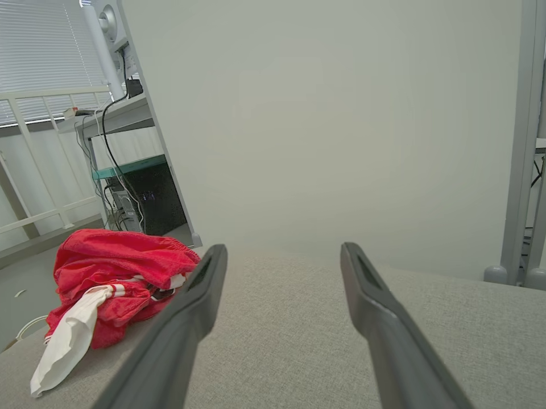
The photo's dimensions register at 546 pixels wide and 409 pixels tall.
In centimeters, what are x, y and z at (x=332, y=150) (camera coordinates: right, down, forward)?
(14.2, -12.7, 67.6)

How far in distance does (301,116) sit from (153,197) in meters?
1.36

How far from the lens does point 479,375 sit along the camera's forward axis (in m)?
0.20

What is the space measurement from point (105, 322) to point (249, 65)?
2.166ft

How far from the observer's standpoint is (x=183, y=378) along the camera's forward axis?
0.213 feet

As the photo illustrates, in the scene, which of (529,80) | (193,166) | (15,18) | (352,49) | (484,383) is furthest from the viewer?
(15,18)

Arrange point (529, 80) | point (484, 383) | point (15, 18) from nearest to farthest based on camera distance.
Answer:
point (484, 383)
point (529, 80)
point (15, 18)

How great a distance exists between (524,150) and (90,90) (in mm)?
2944

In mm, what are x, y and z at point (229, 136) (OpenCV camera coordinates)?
(-129, -200, 851)

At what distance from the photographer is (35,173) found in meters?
2.24

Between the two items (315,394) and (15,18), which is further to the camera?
(15,18)

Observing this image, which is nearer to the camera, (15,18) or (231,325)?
(231,325)

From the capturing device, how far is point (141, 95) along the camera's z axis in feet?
3.54

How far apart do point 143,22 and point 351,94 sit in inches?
28.07

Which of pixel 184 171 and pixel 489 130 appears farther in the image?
pixel 184 171

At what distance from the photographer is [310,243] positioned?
79.7 cm

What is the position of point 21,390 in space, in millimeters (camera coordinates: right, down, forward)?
(-293, 216, 301)

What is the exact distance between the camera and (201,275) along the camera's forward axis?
0.09 m

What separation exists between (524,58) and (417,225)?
33.9 centimetres

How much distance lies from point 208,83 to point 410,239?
0.69 m

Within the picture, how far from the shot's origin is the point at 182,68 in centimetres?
87.0

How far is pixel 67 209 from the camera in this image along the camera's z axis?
7.684 ft

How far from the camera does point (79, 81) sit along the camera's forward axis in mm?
2462
